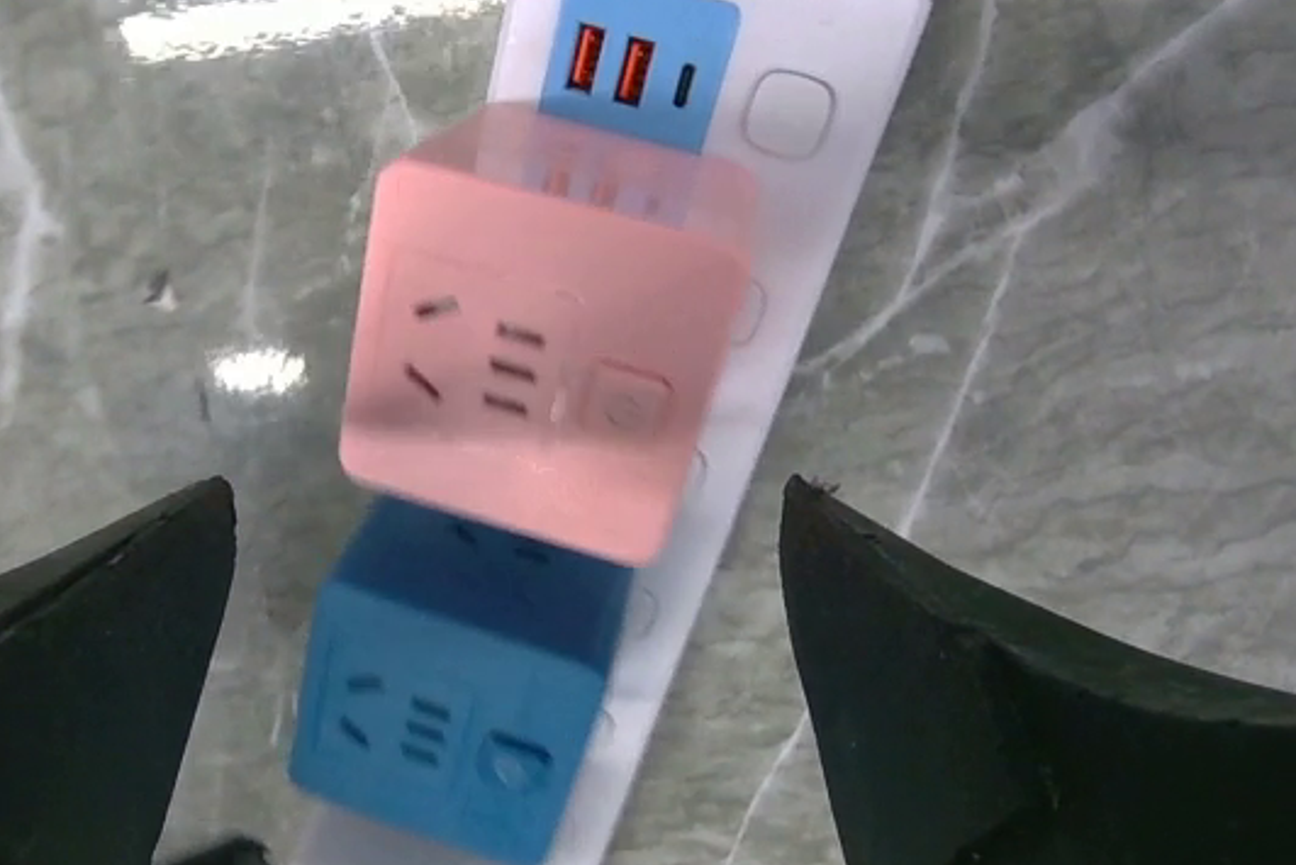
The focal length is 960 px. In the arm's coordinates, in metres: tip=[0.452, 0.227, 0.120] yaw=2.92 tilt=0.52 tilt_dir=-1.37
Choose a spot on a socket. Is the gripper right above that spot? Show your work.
Socket: pixel (822, 40)
Going straight down, the gripper lands at: (521, 468)
Offset right in the picture ~ 0.043 m
Offset up in the picture ~ 0.065 m
Picture right, in the arm's axes = (cos(yaw), sin(yaw)) = (cos(2.92), sin(2.92)) = (-0.976, 0.220)
Picture up, in the arm's axes = (-sin(yaw), cos(yaw)) = (-0.220, -0.976)
Move = offset right * picture right + offset up * picture up = 0.043 * (-0.976, 0.220) + 0.065 * (-0.220, -0.976) = (-0.056, -0.054) m
New position = tip + move = (0.452, 0.227) + (-0.056, -0.054) = (0.396, 0.173) m
Length of the move = sqrt((-0.056)**2 + (-0.054)**2) = 0.078 m
Lined up (within 0.02 m)? 0.078 >= 0.02, so no
